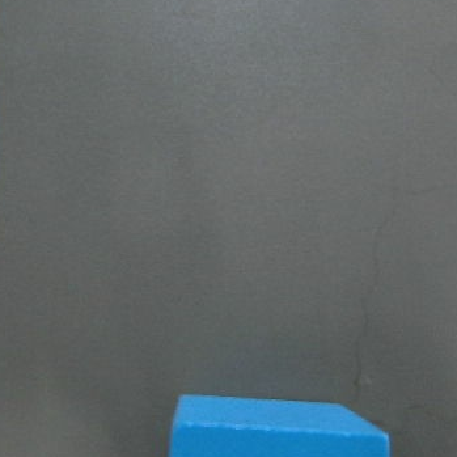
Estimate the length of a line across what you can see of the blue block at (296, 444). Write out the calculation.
True span ~ 4.8 cm
Edge pixels: (170, 444), (388, 444)
Span in the image = 388 - 170 = 218 px
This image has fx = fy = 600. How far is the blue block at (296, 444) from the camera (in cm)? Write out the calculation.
Depth = focal length * true span / span in the image = 600 * 4.8 / 218 = 13.2 cm
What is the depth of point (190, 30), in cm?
20.7
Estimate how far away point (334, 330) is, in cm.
18.9
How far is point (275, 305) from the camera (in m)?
0.19
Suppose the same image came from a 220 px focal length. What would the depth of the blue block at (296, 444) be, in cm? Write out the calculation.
Depth = focal length * true span / span in the image = 220 * 4.8 / 218 = 4.8 cm
